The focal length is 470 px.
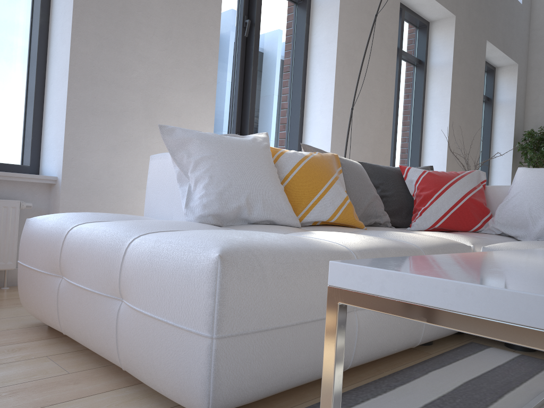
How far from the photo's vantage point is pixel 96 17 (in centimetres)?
263

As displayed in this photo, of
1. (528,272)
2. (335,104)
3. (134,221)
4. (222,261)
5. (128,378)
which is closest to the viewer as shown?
(528,272)

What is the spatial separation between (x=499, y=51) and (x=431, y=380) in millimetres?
6795

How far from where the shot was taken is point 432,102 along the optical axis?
5.97 m

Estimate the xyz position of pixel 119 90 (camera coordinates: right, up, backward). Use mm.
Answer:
(-889, 665, -2751)

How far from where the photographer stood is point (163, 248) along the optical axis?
1.15 metres

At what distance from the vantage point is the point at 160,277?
1113 millimetres

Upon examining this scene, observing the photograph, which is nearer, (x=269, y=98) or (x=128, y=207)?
(x=128, y=207)

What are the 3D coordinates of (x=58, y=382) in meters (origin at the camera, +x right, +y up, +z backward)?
(-0.58, -0.48, -1.28)

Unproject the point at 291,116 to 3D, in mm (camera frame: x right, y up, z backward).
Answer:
(183, 825, -4447)

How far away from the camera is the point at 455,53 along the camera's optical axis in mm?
5834

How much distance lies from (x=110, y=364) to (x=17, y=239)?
1.32m

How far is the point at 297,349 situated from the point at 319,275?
19cm

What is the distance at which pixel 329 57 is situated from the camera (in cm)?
423

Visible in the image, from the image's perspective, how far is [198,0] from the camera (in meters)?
3.12

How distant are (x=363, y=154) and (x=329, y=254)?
3.40 meters

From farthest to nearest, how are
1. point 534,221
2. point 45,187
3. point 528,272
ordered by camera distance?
point 45,187, point 534,221, point 528,272

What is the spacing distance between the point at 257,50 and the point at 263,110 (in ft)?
1.71

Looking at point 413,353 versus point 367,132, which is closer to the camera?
point 413,353

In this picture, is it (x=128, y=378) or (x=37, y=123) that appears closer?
(x=128, y=378)

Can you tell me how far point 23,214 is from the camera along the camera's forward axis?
2.55 meters

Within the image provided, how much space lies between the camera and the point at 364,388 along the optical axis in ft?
4.42

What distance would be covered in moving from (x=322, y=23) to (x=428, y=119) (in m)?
2.35
